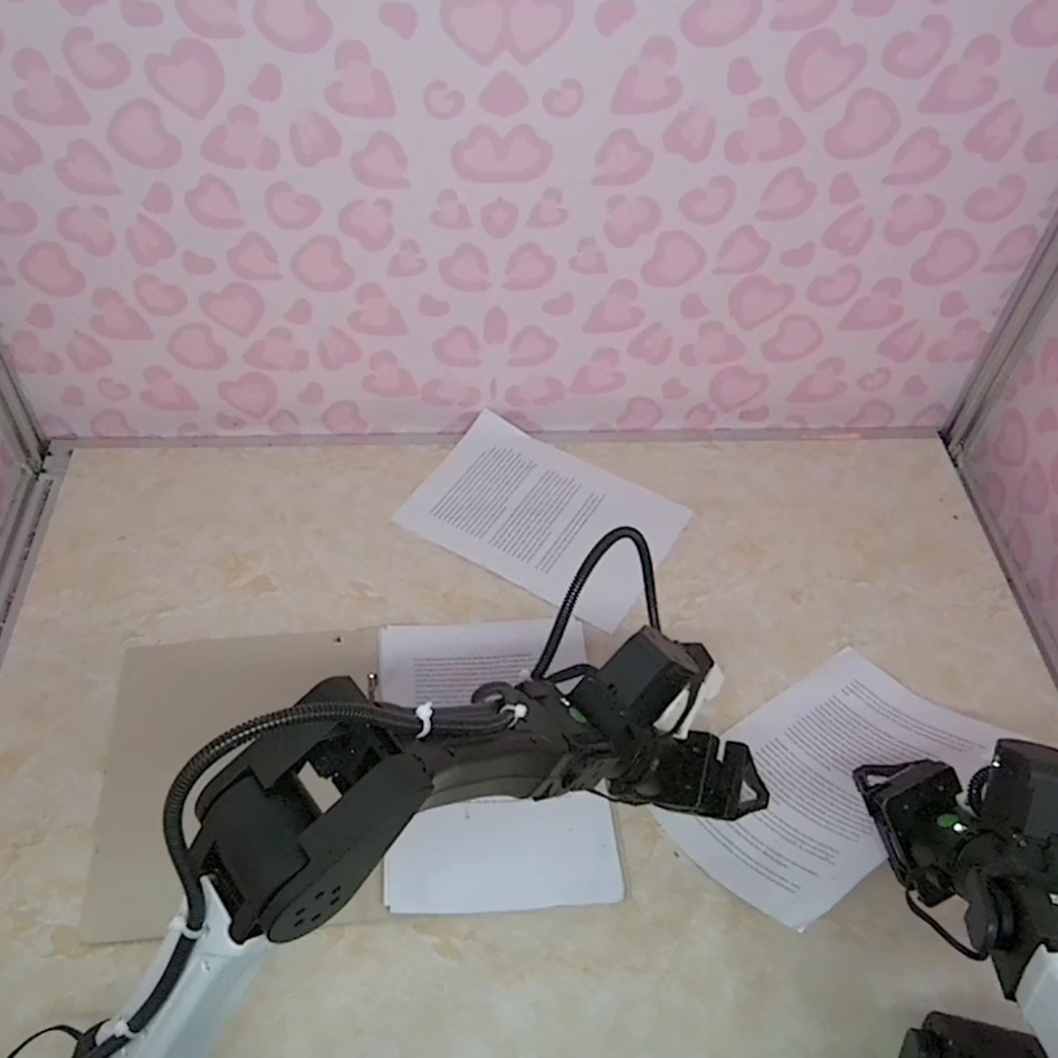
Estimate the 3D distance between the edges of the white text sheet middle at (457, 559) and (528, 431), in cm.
21.0
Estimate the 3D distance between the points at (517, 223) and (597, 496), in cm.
33.3
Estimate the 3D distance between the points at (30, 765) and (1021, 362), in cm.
117.8
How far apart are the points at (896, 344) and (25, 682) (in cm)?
106.5
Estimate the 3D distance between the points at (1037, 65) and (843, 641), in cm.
58.6
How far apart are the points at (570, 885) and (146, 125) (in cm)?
82.5
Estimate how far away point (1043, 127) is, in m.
0.955
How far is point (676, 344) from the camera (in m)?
1.167
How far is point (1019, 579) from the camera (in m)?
1.149
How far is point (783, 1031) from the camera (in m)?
0.809
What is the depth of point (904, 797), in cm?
75.8
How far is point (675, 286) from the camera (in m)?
1.104
